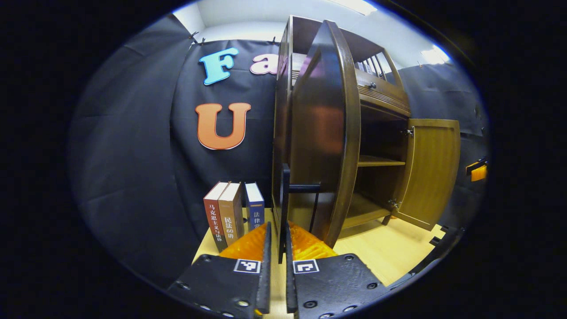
Q: How far away does the books at (233, 212) sit from the point where this was shot? Roughly is fine.
A: 325mm
Q: So how far away from us is pixel (246, 90) in this picture? Roughly is fine.
A: 678mm
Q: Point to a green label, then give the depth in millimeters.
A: The camera can't see the green label from here.
Q: Give me the range from the camera to pixel (382, 91). Roughly is fine.
A: 341mm
